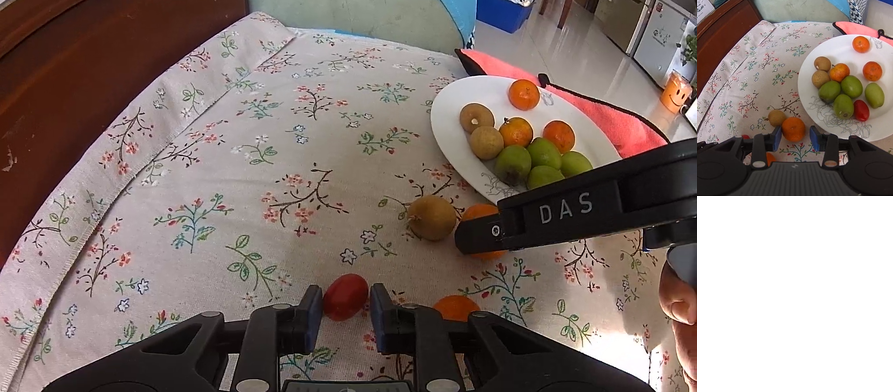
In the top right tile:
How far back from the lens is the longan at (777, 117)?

Around 172 millimeters.

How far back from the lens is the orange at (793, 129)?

Around 136 millimeters.

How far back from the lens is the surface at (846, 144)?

Around 83 millimeters.

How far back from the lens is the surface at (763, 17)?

Around 389 millimeters.

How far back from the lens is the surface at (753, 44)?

Around 340 millimeters.

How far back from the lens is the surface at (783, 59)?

Around 265 millimeters.

